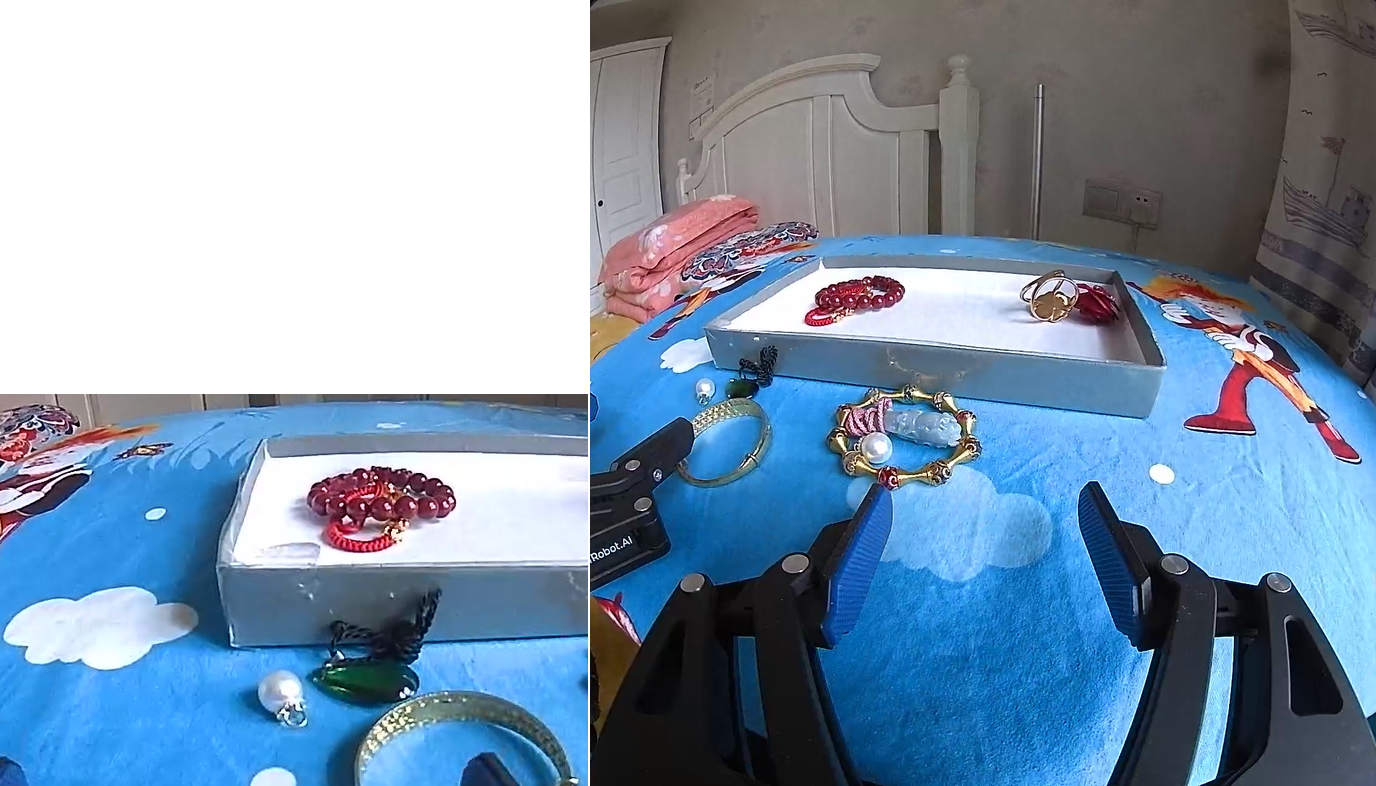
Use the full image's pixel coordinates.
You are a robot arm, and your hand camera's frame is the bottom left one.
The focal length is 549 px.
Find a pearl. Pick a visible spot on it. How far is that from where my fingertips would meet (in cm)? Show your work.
Where the fingertips would meet: at (244, 755), depth: about 13.1 cm
Pearl: at (280, 692), depth: about 16.6 cm
Forward = object depth - fingertip depth = 16.6 - 13.1 = 3.5 cm
Right of the fingertips: about 1.1 cm
Down from the fingertips: about -1.0 cm
Straight-line distance = sqrt(forward^2 + right^2 + down^2) = sqrt(3.5^2 + 1.1^2 + (-1.0)^2) = 3.8 cm
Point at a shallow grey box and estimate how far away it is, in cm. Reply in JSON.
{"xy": [522, 597], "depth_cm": 17.4}
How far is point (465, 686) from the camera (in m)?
0.171
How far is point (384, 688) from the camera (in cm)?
16.8
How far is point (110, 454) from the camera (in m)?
0.446
